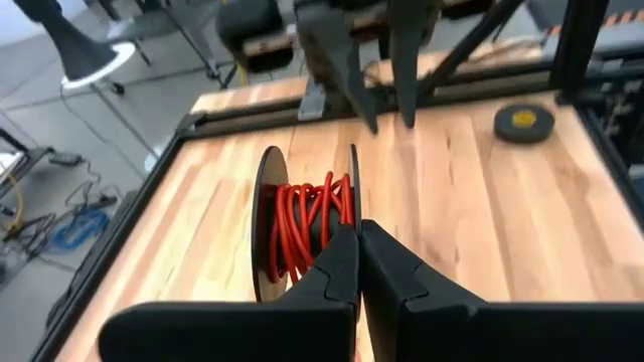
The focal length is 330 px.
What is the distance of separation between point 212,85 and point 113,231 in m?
2.254

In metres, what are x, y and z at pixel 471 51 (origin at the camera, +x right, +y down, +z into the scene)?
(0.220, -0.198, 0.485)

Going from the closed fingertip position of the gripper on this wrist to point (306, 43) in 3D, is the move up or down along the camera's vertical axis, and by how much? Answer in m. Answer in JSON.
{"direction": "up", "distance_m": 0.107}

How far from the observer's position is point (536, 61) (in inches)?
21.17

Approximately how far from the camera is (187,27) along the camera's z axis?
2.351 meters

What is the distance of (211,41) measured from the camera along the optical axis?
2867mm

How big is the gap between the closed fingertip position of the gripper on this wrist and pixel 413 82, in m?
0.124

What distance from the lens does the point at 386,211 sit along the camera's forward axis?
1.492 feet

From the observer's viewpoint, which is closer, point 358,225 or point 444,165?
point 358,225

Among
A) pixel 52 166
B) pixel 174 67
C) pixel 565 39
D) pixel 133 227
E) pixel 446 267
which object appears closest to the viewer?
pixel 446 267

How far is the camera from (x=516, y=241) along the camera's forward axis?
0.376 m

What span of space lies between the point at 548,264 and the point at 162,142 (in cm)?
233.5

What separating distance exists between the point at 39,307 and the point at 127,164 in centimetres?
93.4

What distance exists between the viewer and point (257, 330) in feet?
0.113

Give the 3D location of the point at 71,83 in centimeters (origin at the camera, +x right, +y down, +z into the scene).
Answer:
(-121.9, -48.3, 155.5)

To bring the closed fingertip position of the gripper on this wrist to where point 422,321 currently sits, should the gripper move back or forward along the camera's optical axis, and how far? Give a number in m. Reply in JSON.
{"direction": "back", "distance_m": 0.057}

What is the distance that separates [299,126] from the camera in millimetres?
641

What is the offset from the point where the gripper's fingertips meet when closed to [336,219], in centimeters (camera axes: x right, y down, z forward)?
(-0.6, -0.6, 1.0)

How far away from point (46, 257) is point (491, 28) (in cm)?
233.1

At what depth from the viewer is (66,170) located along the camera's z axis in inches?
91.30

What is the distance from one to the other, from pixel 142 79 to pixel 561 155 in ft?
11.352

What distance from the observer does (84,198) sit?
203.1 centimetres

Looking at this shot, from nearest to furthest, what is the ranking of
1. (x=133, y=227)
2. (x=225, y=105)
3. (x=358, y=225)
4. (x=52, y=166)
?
(x=358, y=225) → (x=133, y=227) → (x=225, y=105) → (x=52, y=166)

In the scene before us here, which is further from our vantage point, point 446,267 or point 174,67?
point 174,67

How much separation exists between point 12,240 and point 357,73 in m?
2.645

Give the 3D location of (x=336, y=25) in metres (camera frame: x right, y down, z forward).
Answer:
(0.007, -0.093, 0.191)
